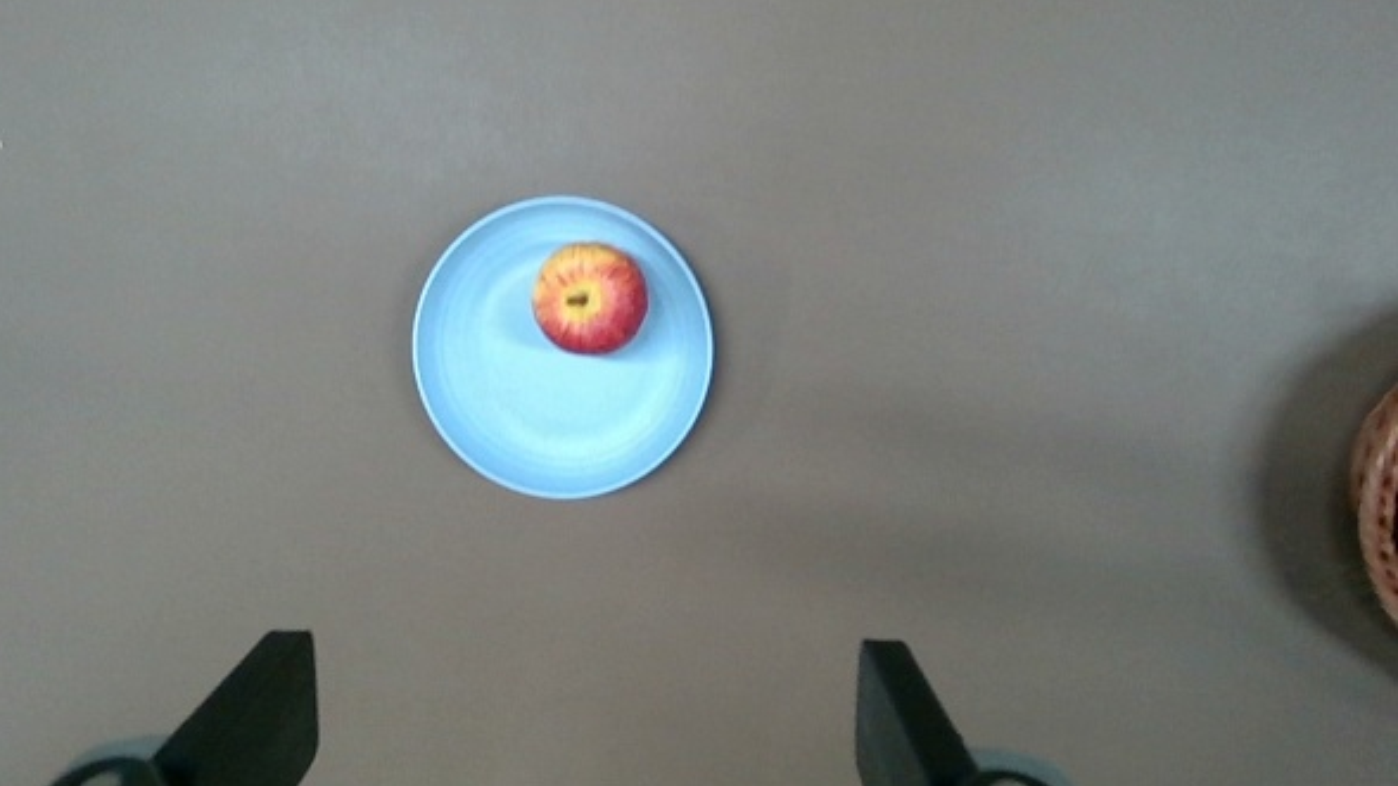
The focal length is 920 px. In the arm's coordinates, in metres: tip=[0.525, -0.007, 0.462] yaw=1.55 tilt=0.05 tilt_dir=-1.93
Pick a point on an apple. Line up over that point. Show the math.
Apple: at (587, 293)
Spot straight below the gripper: (663, 388)
Offset right in the image: about -0.043 m
Offset up in the image: about 0.065 m
Image right, in the arm's axes = (cos(yaw), sin(yaw)) = (cos(1.55), sin(1.55)) = (0.021, 1.000)
Image up, in the arm's axes = (-sin(yaw), cos(yaw)) = (-1.000, 0.021)
Move = offset right * image right + offset up * image up = -0.043 * (0.021, 1.000) + 0.065 * (-1.000, 0.021) = (-0.066, -0.042) m
Goal = tip + move = (0.525, -0.007) + (-0.066, -0.042) = (0.459, -0.049) m
Length of the move = sqrt((-0.066)^2 + (-0.042)^2) = 0.078 m
Already lined up (within 0.02 m)? 0.078 >= 0.02, so no
